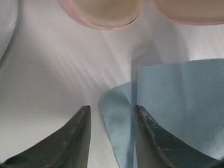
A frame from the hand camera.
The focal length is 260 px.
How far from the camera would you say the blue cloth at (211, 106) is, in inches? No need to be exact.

approx. 5 in

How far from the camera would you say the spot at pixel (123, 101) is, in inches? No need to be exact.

approx. 6 in

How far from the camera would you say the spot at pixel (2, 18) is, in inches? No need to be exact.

approx. 5 in

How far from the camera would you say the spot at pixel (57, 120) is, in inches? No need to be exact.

approx. 6 in

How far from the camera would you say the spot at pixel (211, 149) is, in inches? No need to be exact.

approx. 5 in

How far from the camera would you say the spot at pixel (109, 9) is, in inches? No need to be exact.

approx. 5 in

